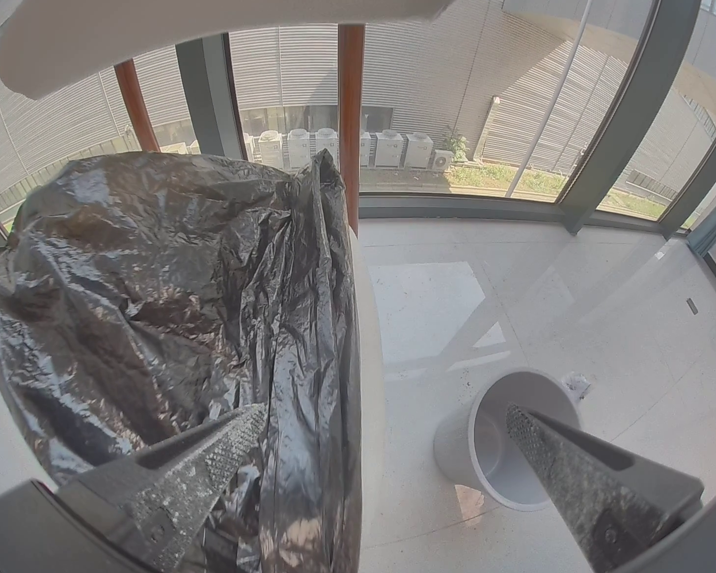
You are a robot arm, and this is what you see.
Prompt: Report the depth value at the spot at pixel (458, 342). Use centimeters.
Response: 67.6 centimeters.

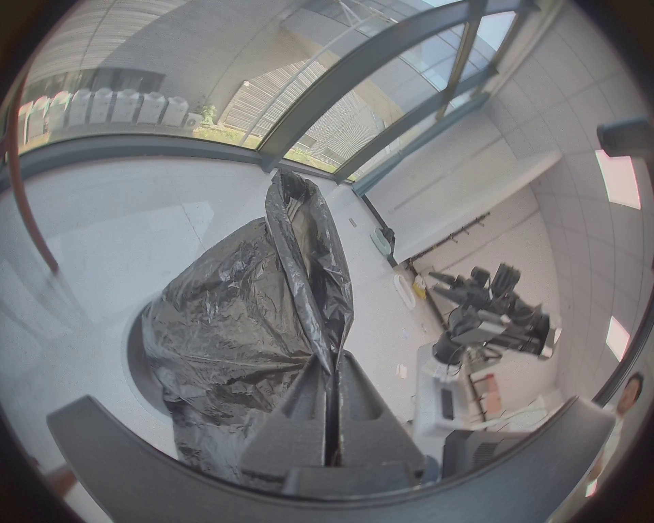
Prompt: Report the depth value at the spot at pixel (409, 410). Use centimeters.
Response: 94.4 centimeters.

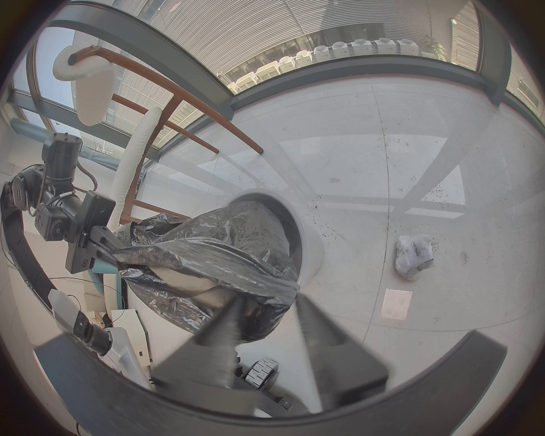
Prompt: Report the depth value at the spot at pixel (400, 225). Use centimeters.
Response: 31.4 centimeters.

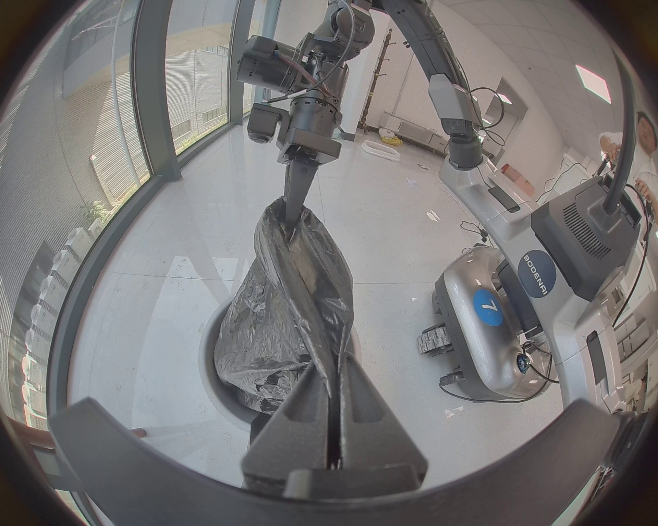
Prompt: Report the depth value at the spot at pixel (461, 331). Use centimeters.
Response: 34.3 centimeters.

